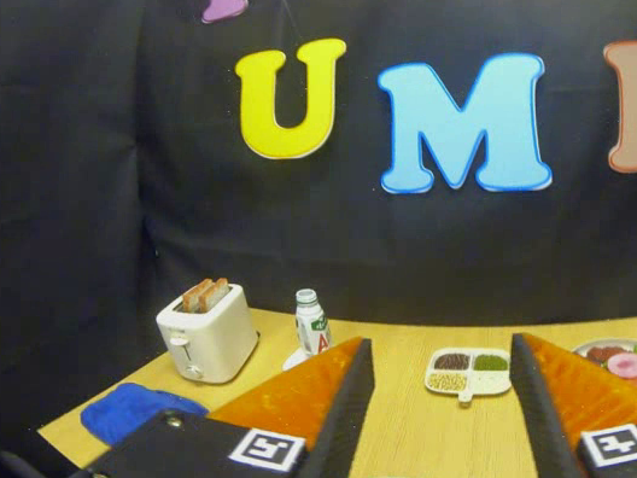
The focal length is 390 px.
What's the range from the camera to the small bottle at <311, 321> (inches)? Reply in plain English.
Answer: 28 inches.
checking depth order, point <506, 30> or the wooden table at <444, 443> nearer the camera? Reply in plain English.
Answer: The nearer one is the wooden table at <444, 443>.
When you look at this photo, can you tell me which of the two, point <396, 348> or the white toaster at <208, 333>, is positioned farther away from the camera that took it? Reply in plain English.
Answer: I think point <396, 348>.
